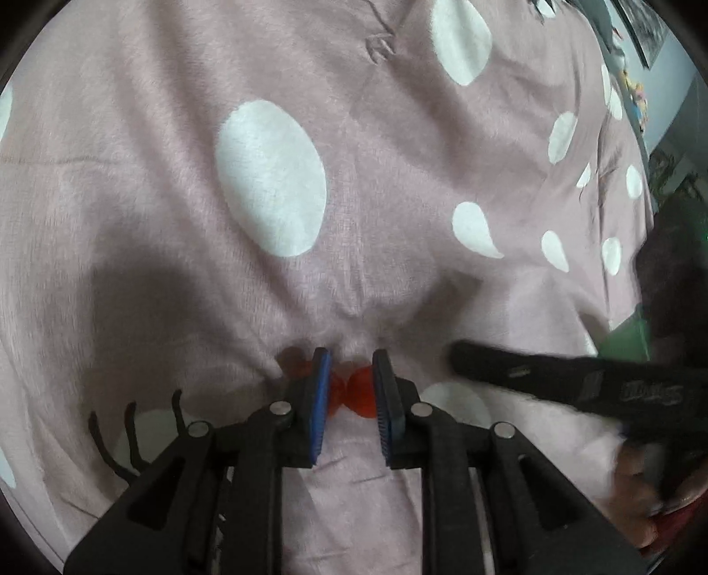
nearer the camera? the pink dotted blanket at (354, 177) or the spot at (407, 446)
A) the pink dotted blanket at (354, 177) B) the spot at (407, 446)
B)
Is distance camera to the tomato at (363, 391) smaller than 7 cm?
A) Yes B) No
B)
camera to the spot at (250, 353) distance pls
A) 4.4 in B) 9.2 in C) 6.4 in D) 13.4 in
A)
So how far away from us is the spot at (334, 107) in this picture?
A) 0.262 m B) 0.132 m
B)
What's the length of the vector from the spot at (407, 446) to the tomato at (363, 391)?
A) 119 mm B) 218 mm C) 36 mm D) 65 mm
D)
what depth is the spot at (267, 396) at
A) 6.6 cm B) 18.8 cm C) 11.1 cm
C)
